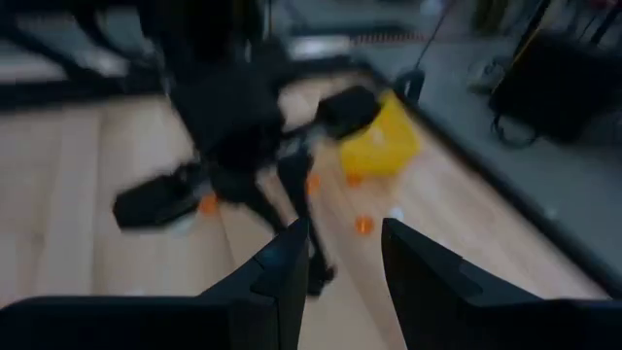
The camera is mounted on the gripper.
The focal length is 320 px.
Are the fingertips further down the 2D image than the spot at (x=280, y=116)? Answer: Yes.
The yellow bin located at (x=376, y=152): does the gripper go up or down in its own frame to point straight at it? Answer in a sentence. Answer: In the gripper's own frame, the vertical direction toward the yellow bin located at (x=376, y=152) is down.
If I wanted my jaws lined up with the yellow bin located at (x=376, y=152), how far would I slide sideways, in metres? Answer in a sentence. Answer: The sideways correction needed to align the end effector with the yellow bin located at (x=376, y=152) is 0.074 metres to the right.
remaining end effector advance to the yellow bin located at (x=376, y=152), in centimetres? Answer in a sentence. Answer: Along the gripper's pointing direction, the yellow bin located at (x=376, y=152) lies ahead of the fingertips by 32.3 centimetres.
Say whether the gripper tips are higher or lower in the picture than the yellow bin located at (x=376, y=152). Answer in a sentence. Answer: In the picture, the gripper tips appear lower than the yellow bin located at (x=376, y=152).
